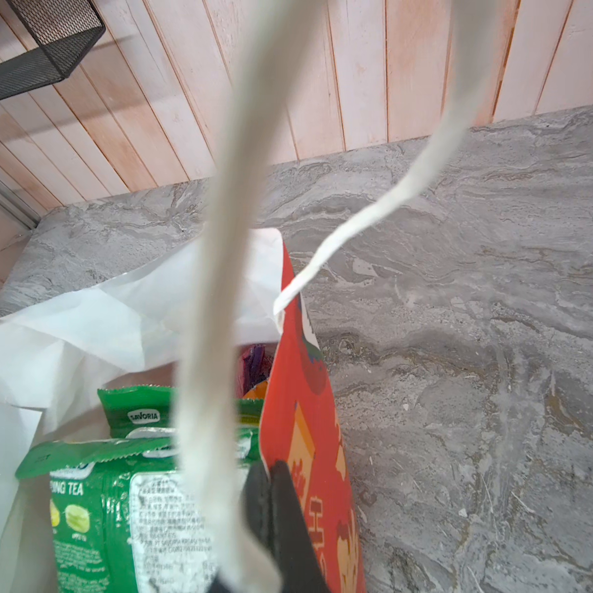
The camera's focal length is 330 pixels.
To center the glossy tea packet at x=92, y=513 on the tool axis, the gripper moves 8 centimetres to the left and 7 centimetres down.
